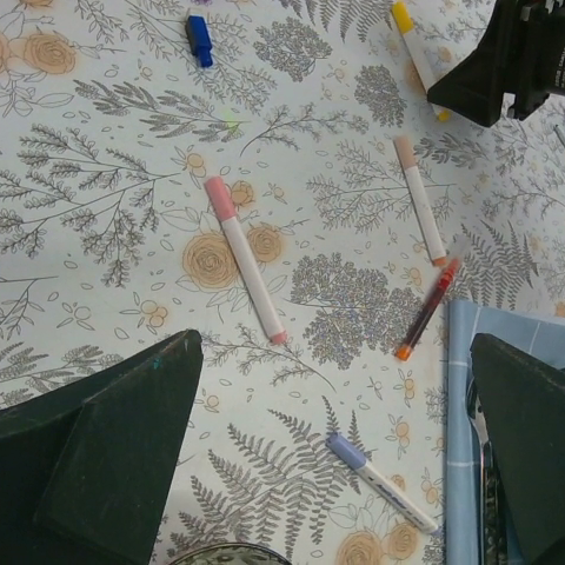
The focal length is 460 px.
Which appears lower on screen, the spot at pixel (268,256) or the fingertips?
In the image, the fingertips appear lower than the spot at pixel (268,256).
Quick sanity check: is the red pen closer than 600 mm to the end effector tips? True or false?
true
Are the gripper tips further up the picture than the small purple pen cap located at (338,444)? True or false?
True.
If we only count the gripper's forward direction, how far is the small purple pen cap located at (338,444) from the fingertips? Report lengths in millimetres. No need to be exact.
Estimated 42 mm.
